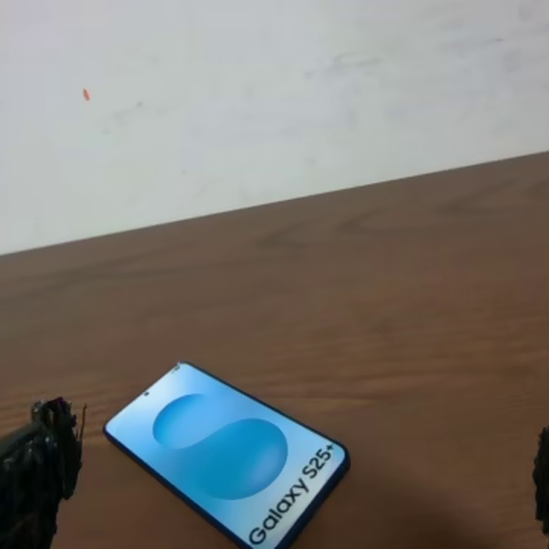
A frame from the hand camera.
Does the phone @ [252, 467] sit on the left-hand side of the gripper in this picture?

yep

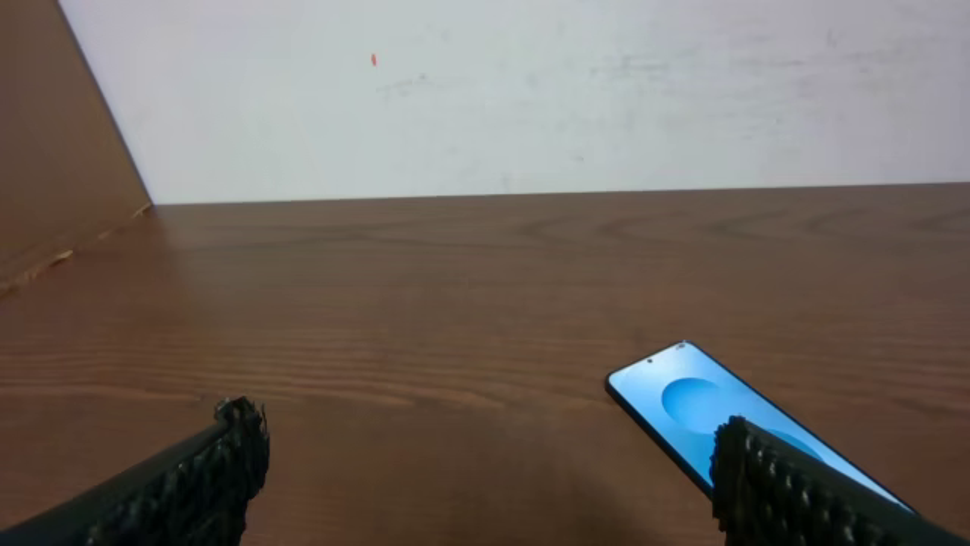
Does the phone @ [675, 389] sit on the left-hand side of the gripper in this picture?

nope

